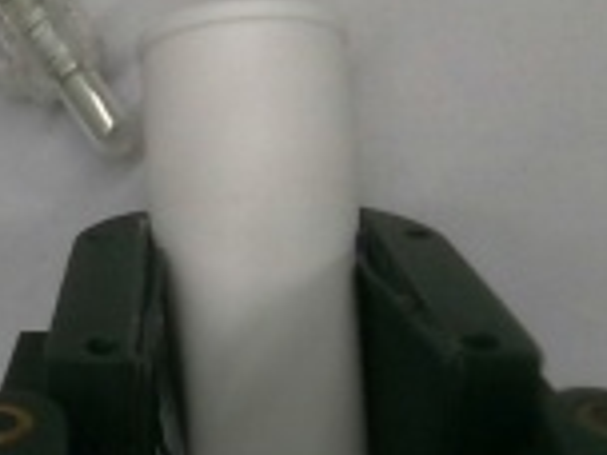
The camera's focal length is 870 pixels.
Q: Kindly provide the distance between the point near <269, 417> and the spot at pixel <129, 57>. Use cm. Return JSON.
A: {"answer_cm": 5.8}
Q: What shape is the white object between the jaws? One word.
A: cylindrical
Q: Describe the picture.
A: Two dark gripper jaws are on either side of a plain white tube-like object, above a pale surface with a shiny item in clear plastic nearby.
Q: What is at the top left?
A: a shiny metallic object in clear plastic
